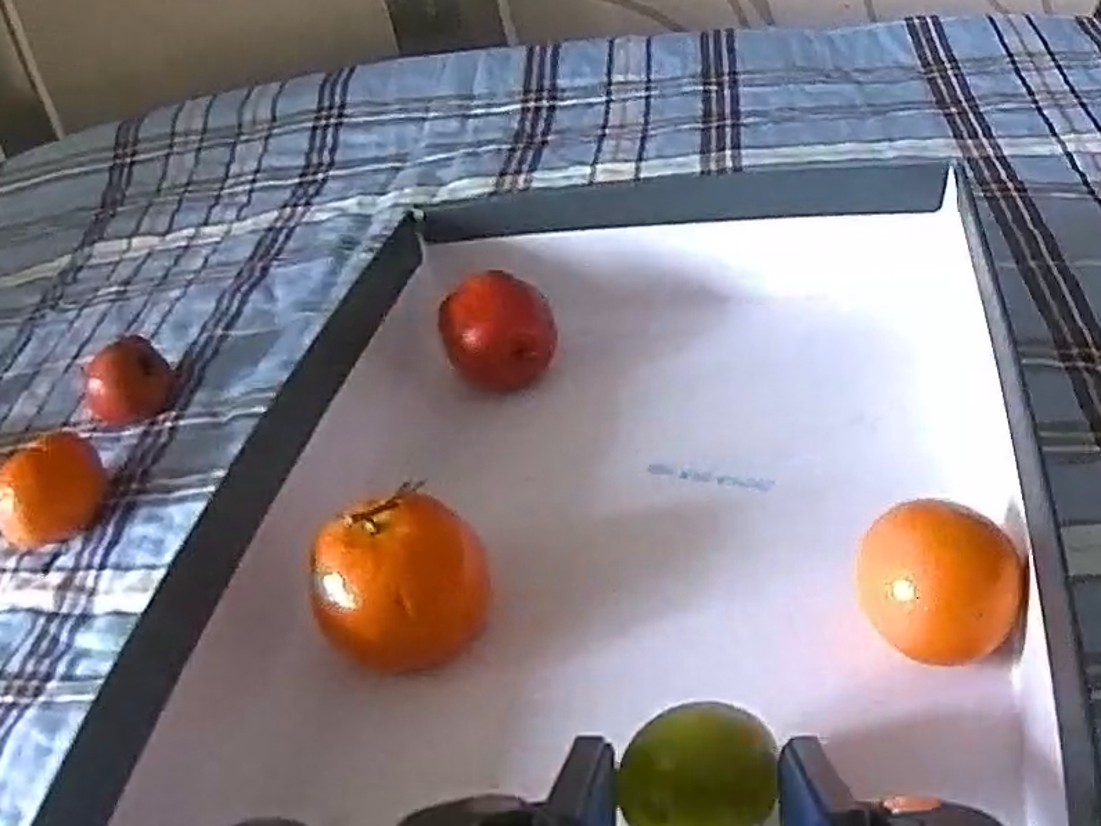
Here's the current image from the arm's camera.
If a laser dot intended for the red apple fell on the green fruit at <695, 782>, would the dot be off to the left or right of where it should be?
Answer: right
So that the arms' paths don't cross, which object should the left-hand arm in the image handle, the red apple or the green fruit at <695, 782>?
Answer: the red apple
